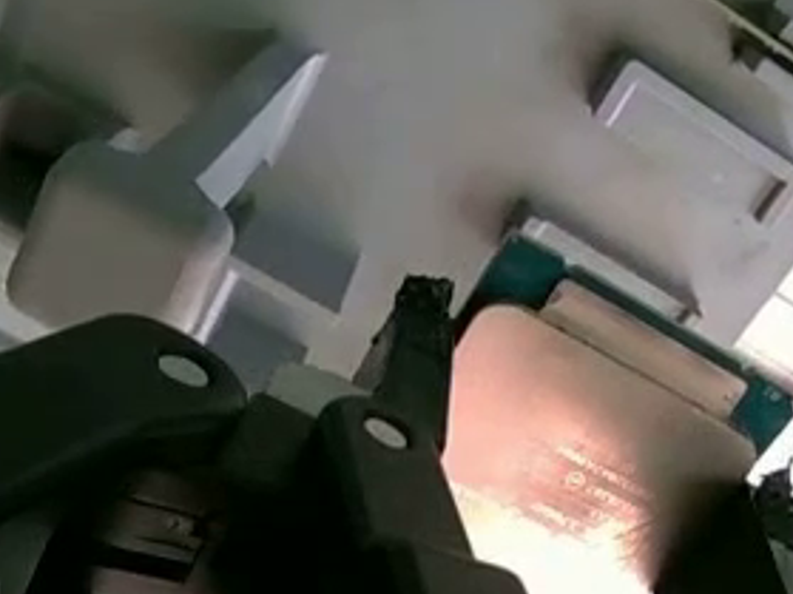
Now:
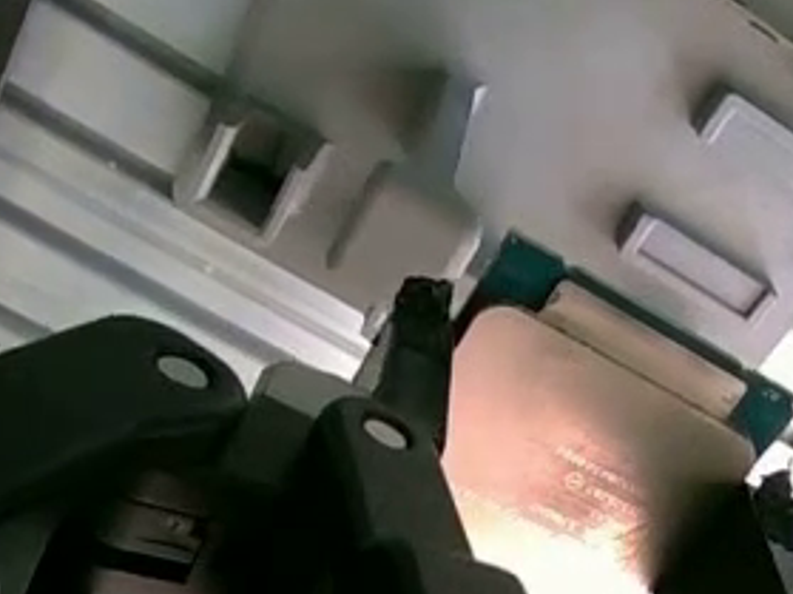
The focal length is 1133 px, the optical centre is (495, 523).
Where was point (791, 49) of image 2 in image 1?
[708, 3]
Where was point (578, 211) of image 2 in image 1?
[457, 213]
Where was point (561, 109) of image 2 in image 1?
[422, 83]
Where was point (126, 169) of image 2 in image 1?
out of view
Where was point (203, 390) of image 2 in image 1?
on the gripper
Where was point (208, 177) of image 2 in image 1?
out of view
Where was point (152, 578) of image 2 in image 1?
on the gripper
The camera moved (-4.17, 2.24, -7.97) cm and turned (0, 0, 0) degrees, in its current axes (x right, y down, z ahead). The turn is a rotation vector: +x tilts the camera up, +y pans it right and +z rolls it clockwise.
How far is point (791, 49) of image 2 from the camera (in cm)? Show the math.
In image 1: (708, 3)
Lens distortion: small
With the camera's turn undone = (708, 3) rotated by (0, 0, 0) degrees = (708, 3)
Shift in x = 708 - 791 = -83 px
Pixels from centre = 708 - 495 = 213 px
Depth = (focal length · move right - pixels from centre · move ahead) / shift = (1133 · (-4.17) - 213 · (-7.97)) / (-83) = (-4724.61 - (-1697.61)) / (-83) = -3027 / (-83) = 36.5 cm
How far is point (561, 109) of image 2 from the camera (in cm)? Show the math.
In image 1: (422, 83)
Lens distortion: small
With the camera's turn undone = (422, 83) rotated by (0, 0, 0) degrees = (422, 83)
Shift in x = 422 - 561 = -139 px
Pixels from centre = 422 - 495 = -73 px
Depth = (focal length · move right - pixels from centre · move ahead) / shift = (1133 · (-4.17) - (-73) · (-7.97)) / (-139) = (-4724.61 - 581.81) / (-139) = -5306.42 / (-139) = 38.2 cm
